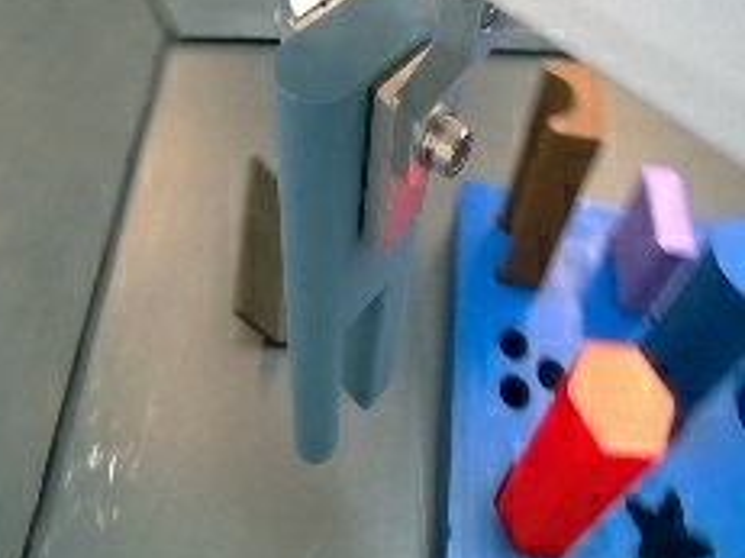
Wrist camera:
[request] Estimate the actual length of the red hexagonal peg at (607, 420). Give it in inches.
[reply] 4.0 inches
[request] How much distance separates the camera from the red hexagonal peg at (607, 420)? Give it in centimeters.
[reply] 19.0 centimeters
